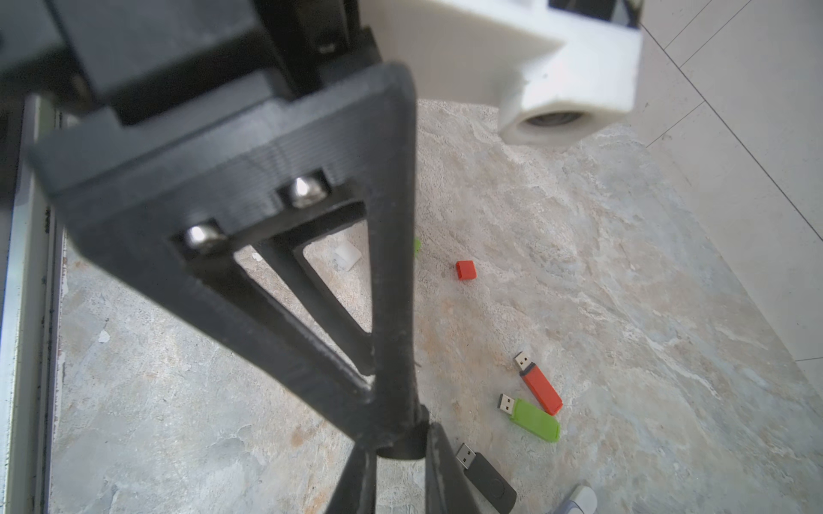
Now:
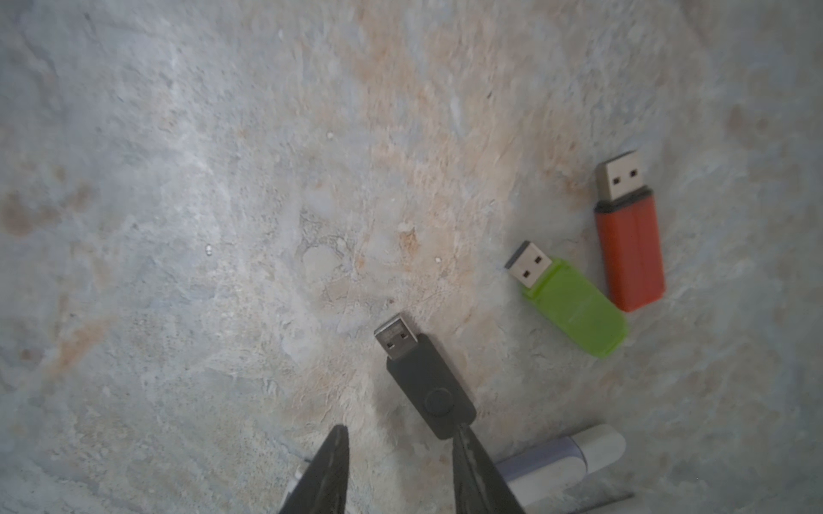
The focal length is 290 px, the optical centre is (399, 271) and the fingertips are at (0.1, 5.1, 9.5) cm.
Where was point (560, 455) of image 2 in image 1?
[568, 509]
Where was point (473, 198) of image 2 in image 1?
[475, 382]
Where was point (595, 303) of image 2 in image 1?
[539, 414]
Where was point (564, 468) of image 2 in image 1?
out of view
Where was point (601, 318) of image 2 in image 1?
[546, 421]
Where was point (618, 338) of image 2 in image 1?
[558, 430]
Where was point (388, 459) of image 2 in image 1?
out of view
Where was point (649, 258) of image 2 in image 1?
[547, 388]
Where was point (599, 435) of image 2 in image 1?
[579, 491]
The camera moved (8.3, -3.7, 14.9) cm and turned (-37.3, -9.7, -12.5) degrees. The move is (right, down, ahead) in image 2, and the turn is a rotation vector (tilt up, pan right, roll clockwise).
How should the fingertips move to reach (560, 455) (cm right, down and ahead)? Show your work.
Match in image 1: (568, 509)
Lens distortion: small
With the camera's turn undone = (568, 509) rotated by (37.3, 9.7, 12.5) degrees = (555, 318)
Parallax in y = 318 − 455 = -137 px
Pixels from centre = 318 − 271 = 47 px
Depth = (focal length × move down − pixels from centre × move ahead) / parallax = (290 × (-3.7) − 47 × 14.9) / (-137) = (-1073 − 700.3) / (-137) = -1773.3 / (-137) = 12.9 cm
Right of the camera ≈ 7.2 cm
Down from the camera ≈ 7.6 cm
Offset = (right, down, depth) − fingertips = (7.2, 7.6, 12.9) − (0.1, 5.1, 9.5) = (7.1, 2.5, 3.4) cm
Between the fingers? no
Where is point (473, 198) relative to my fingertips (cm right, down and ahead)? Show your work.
Match in image 1: (475, 382)
Lens distortion: small, but non-square pixels can throw off triangulation
Estimated depth ≈ 10.4 cm
Right of the camera ≈ 2.7 cm
Down from the camera ≈ -2.4 cm
Offset = (right, down, depth) − fingertips = (2.7, -2.4, 10.4) − (0.1, 5.1, 9.5) = (2.6, -7.5, 0.9) cm
Between the fingers? no
